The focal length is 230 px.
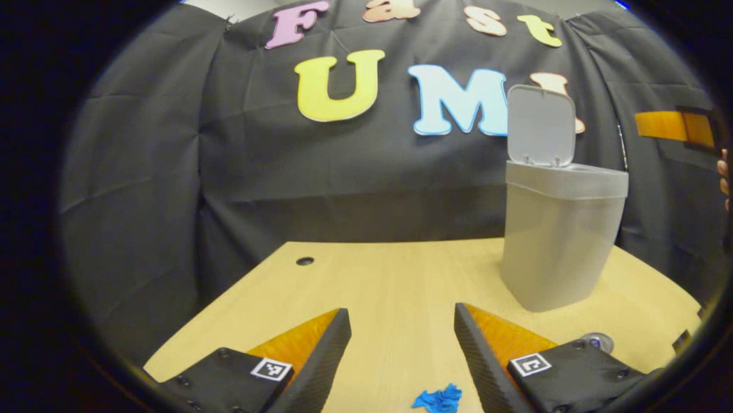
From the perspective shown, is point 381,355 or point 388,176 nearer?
point 381,355

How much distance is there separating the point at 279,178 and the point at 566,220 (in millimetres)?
886

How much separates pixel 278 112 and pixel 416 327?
918 millimetres

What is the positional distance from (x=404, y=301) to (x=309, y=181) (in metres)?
0.57

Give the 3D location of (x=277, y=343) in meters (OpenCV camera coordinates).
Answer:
(-0.050, 0.080, 0.094)

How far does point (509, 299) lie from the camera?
1.317 feet

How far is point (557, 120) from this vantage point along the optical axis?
37.2cm

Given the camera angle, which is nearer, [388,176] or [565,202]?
[565,202]

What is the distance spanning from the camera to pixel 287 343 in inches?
3.73

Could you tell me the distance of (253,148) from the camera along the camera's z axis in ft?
2.71

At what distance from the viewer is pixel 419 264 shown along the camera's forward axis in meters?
0.64

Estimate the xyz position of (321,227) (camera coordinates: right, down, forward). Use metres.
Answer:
(-0.175, 0.092, 0.866)

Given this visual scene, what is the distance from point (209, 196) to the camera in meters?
0.88

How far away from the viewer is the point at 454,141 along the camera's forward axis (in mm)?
706

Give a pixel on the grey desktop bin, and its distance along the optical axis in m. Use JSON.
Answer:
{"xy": [559, 246], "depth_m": 0.283}

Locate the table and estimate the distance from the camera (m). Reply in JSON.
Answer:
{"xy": [385, 290], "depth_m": 0.523}

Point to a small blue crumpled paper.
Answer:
[439,400]

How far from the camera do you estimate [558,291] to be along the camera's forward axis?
0.989 ft

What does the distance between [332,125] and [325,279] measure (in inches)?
23.06

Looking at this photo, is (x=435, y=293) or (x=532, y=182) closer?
(x=532, y=182)
